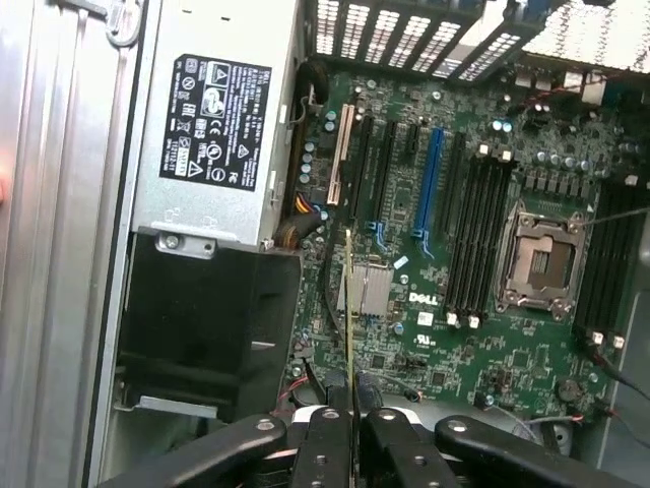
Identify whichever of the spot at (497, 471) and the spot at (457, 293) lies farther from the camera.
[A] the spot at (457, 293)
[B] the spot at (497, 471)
[A]
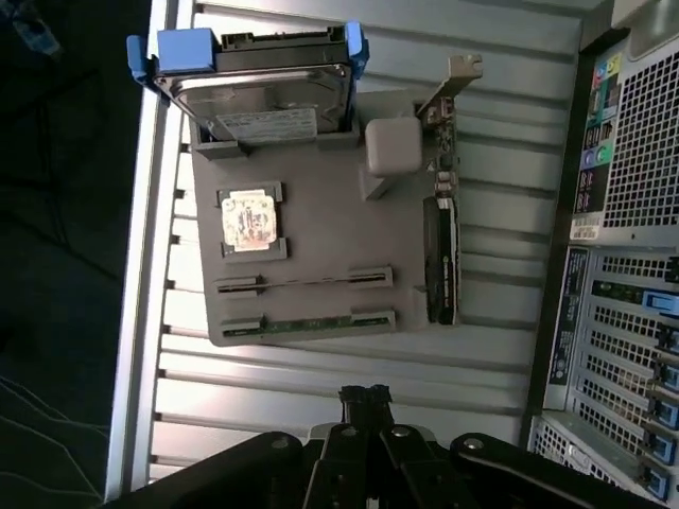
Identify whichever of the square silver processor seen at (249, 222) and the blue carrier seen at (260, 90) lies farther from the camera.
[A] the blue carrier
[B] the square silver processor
[B]
